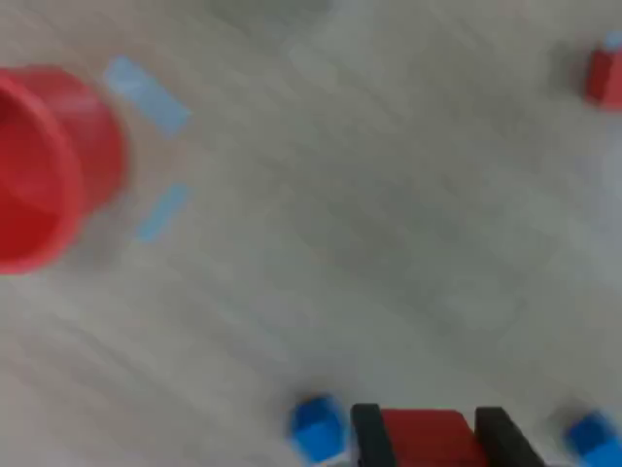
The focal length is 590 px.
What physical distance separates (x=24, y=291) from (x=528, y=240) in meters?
0.292

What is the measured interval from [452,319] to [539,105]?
0.124m

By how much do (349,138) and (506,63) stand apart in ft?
0.270

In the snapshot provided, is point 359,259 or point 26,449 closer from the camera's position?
point 359,259

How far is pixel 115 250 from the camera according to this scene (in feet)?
1.130

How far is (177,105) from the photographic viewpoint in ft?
1.015

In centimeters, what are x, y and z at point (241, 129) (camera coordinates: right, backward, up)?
(-3.6, -31.0, 5.5)

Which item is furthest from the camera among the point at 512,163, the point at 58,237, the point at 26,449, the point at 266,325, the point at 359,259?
the point at 26,449

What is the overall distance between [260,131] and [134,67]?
7.1 cm

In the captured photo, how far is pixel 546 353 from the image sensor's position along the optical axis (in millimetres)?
338

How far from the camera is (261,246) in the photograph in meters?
0.334

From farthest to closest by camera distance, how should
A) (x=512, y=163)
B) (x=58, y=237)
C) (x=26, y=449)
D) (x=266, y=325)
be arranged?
(x=26, y=449), (x=266, y=325), (x=512, y=163), (x=58, y=237)

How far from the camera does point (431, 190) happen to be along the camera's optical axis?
0.311 metres

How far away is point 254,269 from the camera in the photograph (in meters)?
0.339

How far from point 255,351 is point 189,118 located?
5.65 inches

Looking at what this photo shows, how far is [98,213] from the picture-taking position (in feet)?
1.106

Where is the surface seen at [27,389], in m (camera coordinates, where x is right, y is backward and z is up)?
(-0.183, -0.389, -0.100)

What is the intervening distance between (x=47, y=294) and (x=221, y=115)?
6.19 inches

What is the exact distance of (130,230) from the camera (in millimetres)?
339

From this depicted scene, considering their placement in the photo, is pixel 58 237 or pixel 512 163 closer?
pixel 58 237

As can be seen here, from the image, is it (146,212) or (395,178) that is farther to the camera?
(146,212)

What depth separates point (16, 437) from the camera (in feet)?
1.329

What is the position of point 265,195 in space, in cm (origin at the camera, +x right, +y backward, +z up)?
(-2.4, -32.2, 2.2)
